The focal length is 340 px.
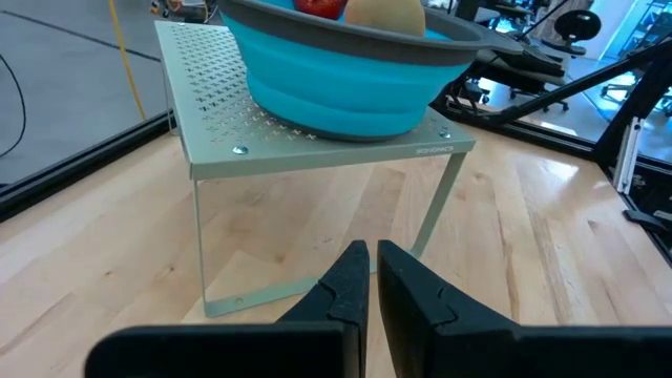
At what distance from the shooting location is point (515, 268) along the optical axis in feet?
1.297

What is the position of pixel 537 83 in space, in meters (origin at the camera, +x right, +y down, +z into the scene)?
(0.586, -0.321, 0.995)

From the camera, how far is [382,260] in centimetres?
9.2

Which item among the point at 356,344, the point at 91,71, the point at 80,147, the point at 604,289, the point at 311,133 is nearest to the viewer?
the point at 356,344

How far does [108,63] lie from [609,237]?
346.5cm

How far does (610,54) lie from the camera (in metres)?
3.864

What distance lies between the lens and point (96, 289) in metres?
0.279

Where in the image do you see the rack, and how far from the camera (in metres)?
(313, 140), 0.238 metres

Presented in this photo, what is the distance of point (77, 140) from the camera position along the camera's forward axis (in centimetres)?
187.8

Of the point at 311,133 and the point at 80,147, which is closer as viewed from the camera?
the point at 311,133

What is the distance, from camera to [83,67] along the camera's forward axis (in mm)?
2652

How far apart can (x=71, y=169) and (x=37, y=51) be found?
3353mm

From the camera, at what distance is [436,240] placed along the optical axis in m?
0.410

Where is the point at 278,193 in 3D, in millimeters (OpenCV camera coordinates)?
(-75, 2, 426)

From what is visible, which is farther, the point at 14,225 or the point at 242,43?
the point at 14,225

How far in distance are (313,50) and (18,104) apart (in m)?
2.717

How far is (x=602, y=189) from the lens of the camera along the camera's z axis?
0.606 metres

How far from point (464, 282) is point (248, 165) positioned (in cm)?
27.0
